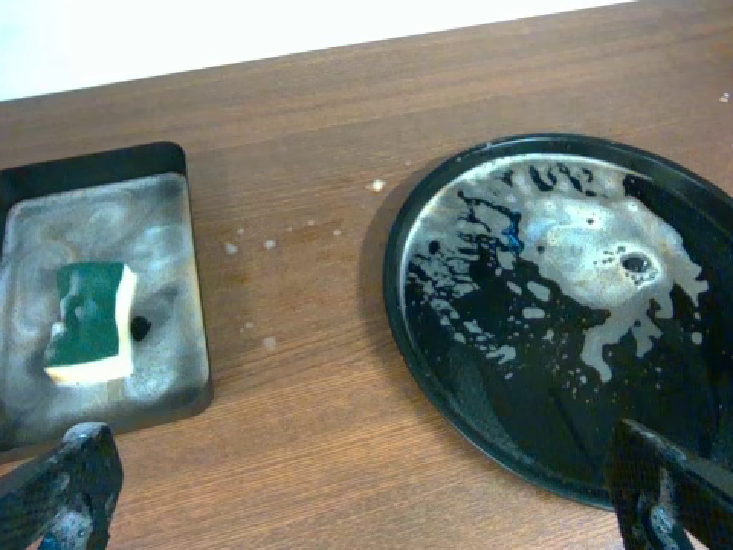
The longest measurement of the green sponge at x=87, y=350 is around 9 cm.
